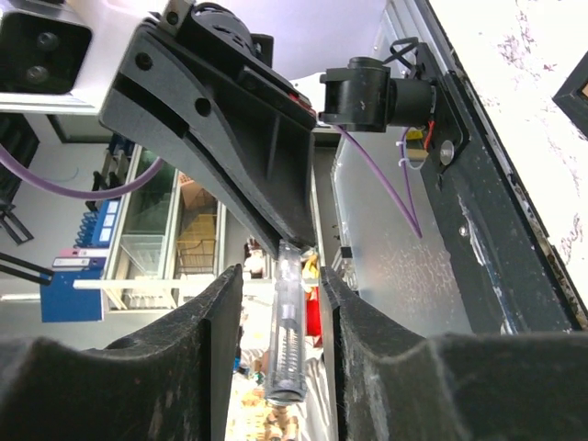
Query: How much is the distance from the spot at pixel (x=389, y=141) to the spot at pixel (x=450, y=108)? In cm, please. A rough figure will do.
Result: 21 cm
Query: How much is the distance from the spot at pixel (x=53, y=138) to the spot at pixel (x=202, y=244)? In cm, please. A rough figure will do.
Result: 181 cm
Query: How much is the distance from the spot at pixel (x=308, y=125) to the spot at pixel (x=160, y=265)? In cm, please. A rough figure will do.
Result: 224 cm
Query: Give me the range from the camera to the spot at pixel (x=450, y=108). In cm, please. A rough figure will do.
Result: 44 cm
